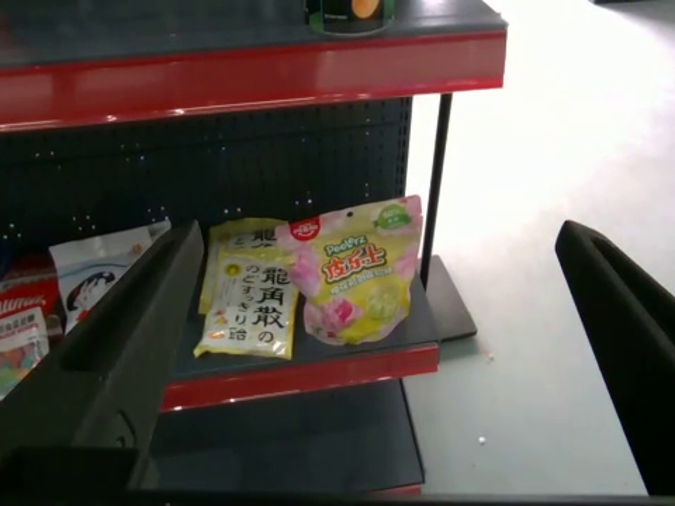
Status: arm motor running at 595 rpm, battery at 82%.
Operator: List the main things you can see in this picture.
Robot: Shelves, candy bags, a can-like container, gripper fingers, floor
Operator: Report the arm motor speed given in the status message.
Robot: The arm motor is running at 595 rpm.
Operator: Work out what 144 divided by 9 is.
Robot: 144 divided by 9 is 16.
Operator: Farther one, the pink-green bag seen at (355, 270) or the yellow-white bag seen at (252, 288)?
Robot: The yellow-white bag is further away.
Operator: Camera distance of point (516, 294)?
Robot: The depth is 138.5cm.
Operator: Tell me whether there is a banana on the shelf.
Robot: No, there isn't.
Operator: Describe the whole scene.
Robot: A dark shelving unit with red edges holds several colorful snack bags, including a pink and yellow one and some with Japanese writing. The dark fingers of a gripper reach in from both sides, and a pale floor stretches away on the right.
